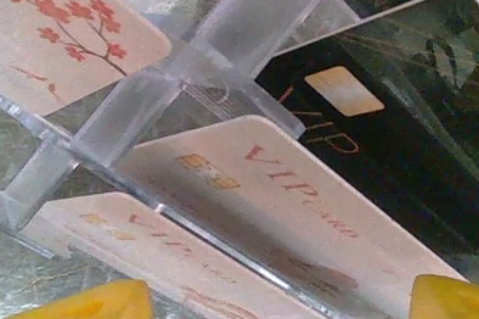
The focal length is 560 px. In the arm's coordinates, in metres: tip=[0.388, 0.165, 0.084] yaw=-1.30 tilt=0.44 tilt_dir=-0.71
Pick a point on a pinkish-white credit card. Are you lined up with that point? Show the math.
Pinkish-white credit card: at (114, 227)
Going straight down, the gripper lands at: (238, 243)
Error right in the picture ≈ -0.022 m
Error up in the picture ≈ -0.001 m
Picture right, in the arm's axes = (cos(yaw), sin(yaw)) = (cos(-1.30), sin(-1.30)) = (0.267, -0.964)
Picture up, in the arm's axes = (-sin(yaw), cos(yaw)) = (0.964, 0.267)
Move = error right · picture right + error up · picture up = -0.022 · (0.267, -0.964) + (-0.001) · (0.964, 0.267) = (-0.007, 0.021) m
New position = tip + move = (0.388, 0.165) + (-0.007, 0.021) = (0.381, 0.186) m
Length of the move = √((-0.007)² + 0.021²) = 0.022 m
Lined up (within 0.02 m)? 0.022 ≥ 0.02, so no
